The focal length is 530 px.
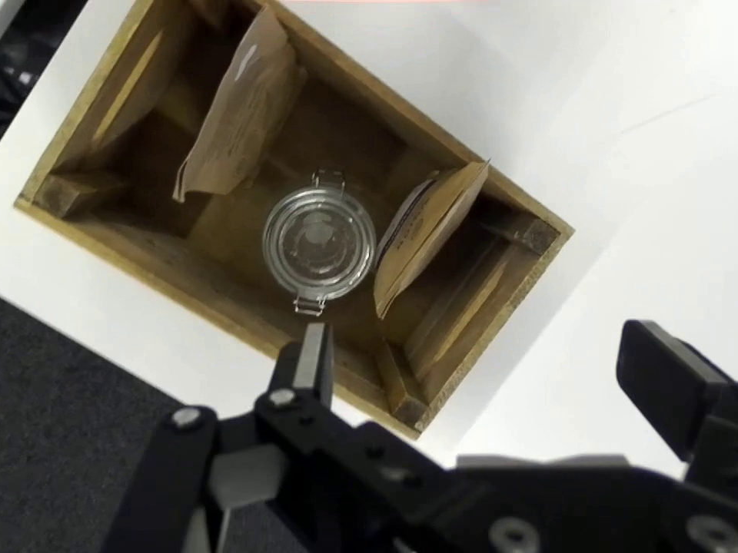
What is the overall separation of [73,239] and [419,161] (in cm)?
31.5

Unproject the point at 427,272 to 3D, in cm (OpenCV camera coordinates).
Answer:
(6.2, -0.5, 55.6)

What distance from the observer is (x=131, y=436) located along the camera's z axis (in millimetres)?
1347

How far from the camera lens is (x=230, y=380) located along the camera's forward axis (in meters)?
0.555

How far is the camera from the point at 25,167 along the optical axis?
0.490 m

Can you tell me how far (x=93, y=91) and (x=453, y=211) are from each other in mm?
259

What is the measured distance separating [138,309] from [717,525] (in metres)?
0.536

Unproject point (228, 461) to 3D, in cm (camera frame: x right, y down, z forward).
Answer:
(-2.7, 3.6, 10.3)

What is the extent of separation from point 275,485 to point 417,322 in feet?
1.511

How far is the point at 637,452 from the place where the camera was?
2.092ft

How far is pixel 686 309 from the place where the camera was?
603 millimetres

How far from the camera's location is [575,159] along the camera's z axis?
551 millimetres

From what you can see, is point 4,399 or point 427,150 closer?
point 427,150

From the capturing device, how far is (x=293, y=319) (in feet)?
1.680

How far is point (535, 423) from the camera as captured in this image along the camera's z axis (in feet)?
2.018

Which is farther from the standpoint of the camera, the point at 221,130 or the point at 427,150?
the point at 427,150

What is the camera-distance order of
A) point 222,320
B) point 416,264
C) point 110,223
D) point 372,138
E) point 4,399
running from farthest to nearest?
1. point 4,399
2. point 372,138
3. point 110,223
4. point 222,320
5. point 416,264

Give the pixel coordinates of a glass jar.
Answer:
(317, 242)
